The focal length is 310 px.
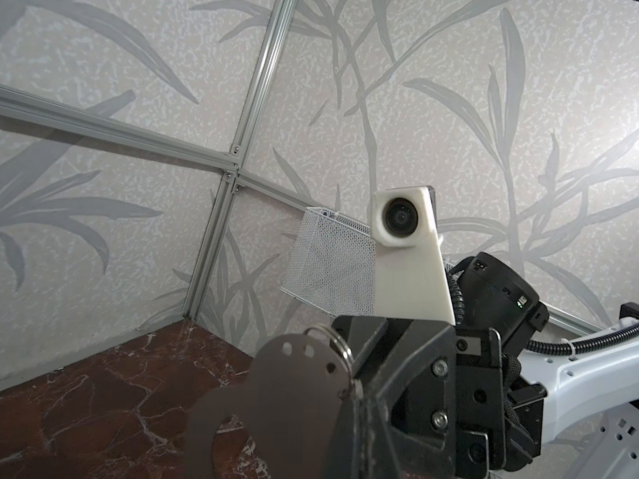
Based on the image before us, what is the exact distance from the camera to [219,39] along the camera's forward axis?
660 millimetres

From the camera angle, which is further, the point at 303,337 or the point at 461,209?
the point at 461,209

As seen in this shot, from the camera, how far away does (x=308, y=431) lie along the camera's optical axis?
10.8 centimetres

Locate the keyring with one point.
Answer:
(284, 394)

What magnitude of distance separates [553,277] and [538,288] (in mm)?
37

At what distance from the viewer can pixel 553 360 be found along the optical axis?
0.892ft

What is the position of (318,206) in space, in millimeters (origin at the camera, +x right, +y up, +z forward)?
(3, 73, 755)

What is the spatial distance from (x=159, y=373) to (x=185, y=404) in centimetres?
9.0

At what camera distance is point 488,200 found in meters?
0.626

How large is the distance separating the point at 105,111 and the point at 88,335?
39.6 cm

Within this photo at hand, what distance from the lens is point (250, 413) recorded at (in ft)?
0.393

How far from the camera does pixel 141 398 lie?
0.580 m

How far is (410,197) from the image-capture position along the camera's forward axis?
0.174 meters

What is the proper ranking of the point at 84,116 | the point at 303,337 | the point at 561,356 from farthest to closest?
the point at 84,116, the point at 561,356, the point at 303,337

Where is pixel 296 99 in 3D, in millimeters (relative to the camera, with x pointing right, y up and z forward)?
(-50, 317, 772)

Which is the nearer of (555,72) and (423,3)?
(555,72)

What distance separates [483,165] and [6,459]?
0.849 metres

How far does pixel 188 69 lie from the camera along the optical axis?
0.627 meters
